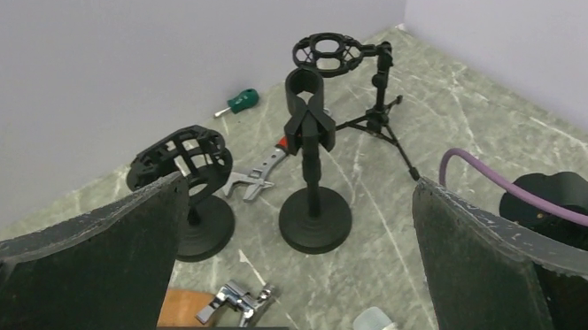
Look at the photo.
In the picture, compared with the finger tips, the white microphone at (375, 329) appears lower.
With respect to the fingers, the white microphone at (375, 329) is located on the right.
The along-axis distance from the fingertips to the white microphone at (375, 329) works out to 0.9 in.
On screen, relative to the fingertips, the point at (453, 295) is lower.
